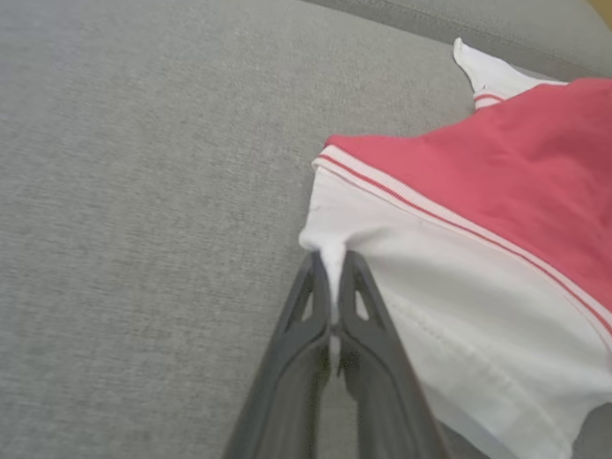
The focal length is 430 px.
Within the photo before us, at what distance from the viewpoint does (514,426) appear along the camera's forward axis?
129 millimetres

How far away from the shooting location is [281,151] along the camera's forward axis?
0.689 feet

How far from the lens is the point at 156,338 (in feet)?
0.480

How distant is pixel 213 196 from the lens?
18.5 centimetres

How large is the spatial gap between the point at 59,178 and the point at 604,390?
21.6 centimetres

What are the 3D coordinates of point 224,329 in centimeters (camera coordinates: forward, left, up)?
(15.3, 2.9, -3.5)

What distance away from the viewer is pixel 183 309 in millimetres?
154

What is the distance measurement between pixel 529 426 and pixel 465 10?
1.711ft

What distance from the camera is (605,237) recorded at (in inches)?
8.12

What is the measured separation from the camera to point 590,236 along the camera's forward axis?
7.67 inches

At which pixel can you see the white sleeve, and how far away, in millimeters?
[474,332], 133 millimeters

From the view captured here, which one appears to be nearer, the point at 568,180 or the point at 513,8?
the point at 568,180

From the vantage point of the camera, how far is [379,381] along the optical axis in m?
0.070

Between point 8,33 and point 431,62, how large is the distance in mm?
266

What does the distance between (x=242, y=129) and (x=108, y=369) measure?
0.408 ft

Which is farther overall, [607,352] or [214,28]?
[214,28]

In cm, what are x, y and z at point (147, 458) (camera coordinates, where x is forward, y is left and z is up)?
(12.7, 4.6, -6.7)

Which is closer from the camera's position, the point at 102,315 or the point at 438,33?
the point at 102,315
